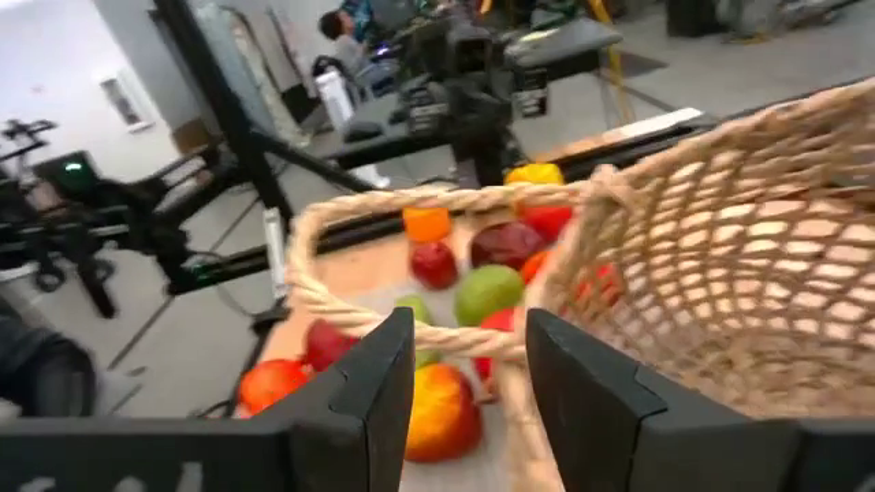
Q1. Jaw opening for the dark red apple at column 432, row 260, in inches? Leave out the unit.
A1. 2.3

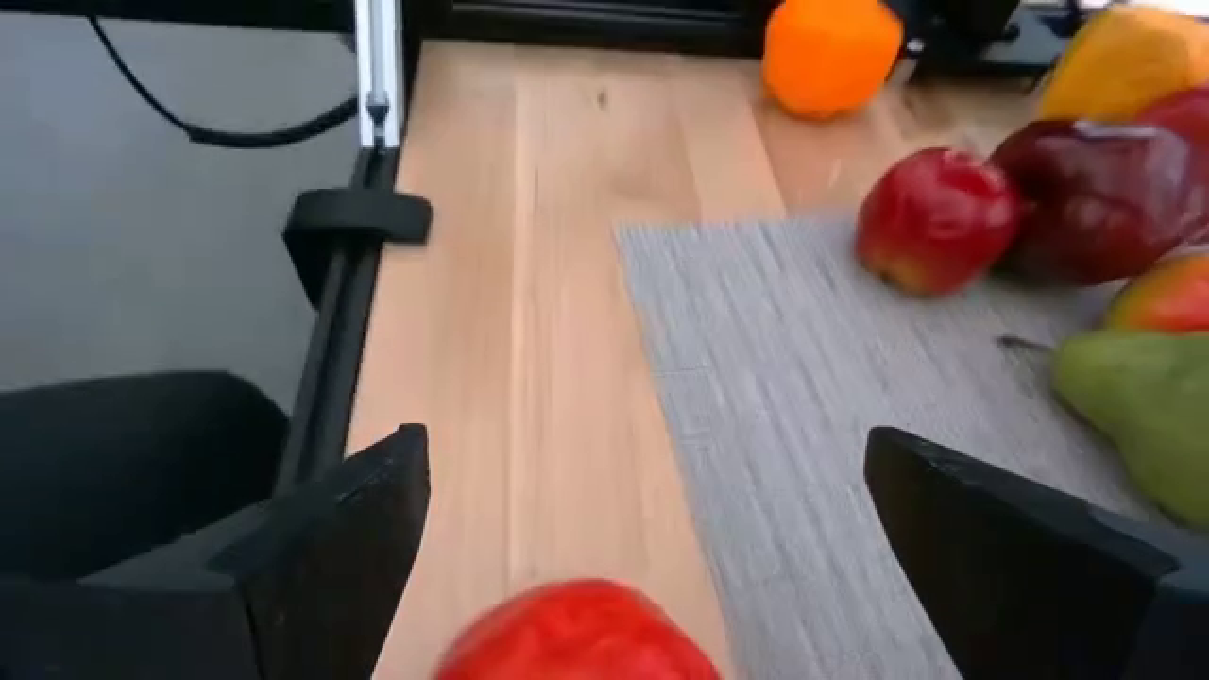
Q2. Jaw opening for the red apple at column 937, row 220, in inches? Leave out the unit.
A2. 2.3

